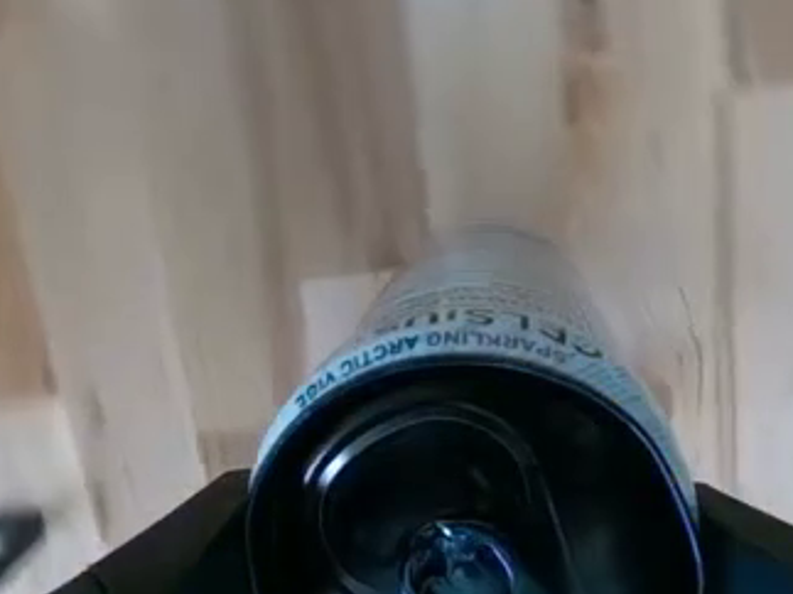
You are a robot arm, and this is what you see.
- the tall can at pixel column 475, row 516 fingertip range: 1.9 cm.
